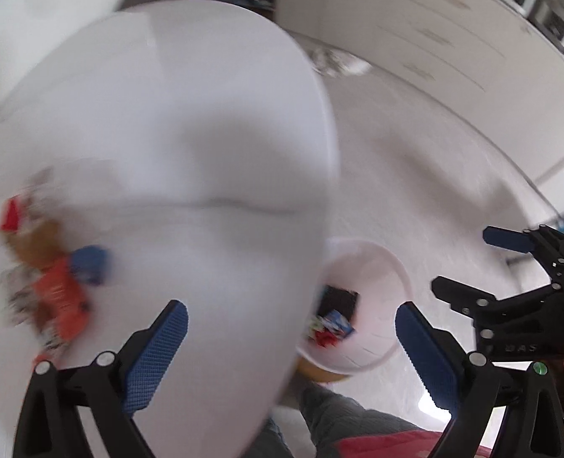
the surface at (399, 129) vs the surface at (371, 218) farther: The surface at (399, 129).
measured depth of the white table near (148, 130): 27.6cm.
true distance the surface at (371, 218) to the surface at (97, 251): 100.1cm.
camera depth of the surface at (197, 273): 21.8cm.
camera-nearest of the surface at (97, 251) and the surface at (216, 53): The surface at (97, 251).
